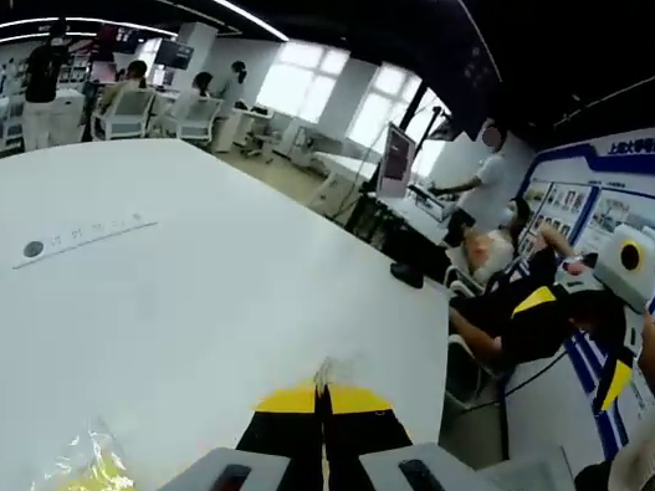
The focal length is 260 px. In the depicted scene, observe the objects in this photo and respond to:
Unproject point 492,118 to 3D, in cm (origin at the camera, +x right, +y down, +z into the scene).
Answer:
(282.7, -221.2, 347.9)

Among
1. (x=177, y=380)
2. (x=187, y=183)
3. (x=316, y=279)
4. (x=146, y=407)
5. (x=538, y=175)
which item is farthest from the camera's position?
(x=538, y=175)

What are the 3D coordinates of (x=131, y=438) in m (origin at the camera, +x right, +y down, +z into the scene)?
(-0.166, 0.160, 0.129)

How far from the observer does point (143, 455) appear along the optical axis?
12.2 centimetres

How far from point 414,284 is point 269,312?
40.9 centimetres

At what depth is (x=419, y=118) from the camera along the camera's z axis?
4.027 m

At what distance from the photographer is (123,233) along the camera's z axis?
0.340 meters

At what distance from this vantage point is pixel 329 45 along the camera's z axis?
424.5cm

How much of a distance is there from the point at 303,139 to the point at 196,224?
4706 millimetres

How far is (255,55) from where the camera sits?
4696 mm

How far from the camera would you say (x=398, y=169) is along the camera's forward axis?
90.0 centimetres

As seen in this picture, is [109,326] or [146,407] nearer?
[146,407]

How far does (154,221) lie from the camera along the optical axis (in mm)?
404

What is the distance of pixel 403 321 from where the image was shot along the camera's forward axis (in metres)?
0.473

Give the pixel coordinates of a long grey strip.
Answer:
(86,233)

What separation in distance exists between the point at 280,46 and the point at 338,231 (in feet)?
19.172

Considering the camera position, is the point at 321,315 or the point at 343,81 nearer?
the point at 321,315

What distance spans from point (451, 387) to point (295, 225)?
0.900 m
